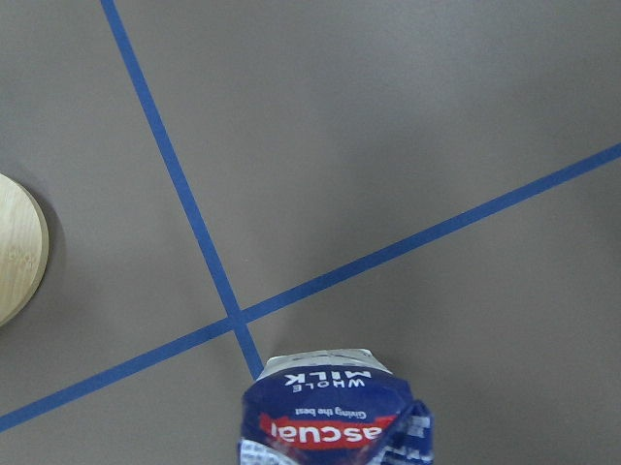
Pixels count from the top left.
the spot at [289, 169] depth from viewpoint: 35 cm
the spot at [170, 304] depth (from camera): 33 cm
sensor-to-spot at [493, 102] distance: 36 cm
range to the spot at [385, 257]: 33 cm
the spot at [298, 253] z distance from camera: 33 cm
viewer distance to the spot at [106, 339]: 32 cm
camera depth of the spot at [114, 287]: 33 cm
